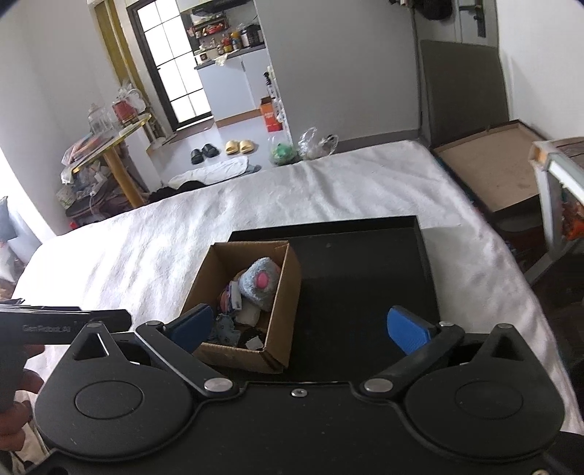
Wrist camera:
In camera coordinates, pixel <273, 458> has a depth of 0.04 m.
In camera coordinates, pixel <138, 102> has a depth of 1.00 m.
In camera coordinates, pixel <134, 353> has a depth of 0.07 m.
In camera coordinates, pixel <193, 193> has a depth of 0.84 m.
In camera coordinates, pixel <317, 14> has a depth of 1.11 m.
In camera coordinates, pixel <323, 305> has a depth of 0.45 m.
